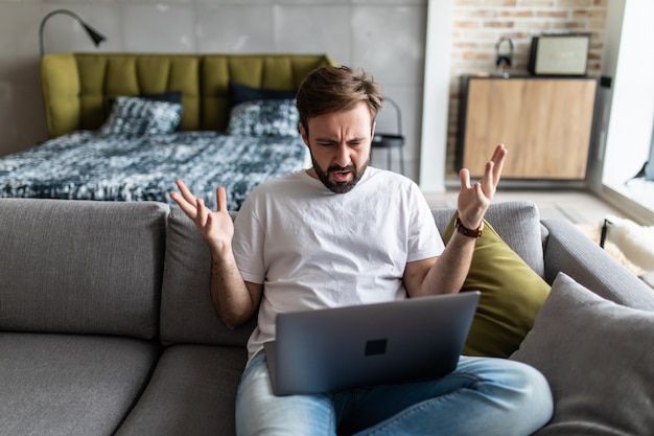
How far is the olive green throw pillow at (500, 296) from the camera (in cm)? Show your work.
Edge pixels: (501, 237), (464, 354)
Actual size: about 30.1 cm
Size in the image = sqrt((501 - 464)^2 + (354 - 237)^2) = 123 px
Focal length: about 590 px
Distance = focal length * actual size / size in the image = 590 * 30.1 / 123 = 144.4 cm
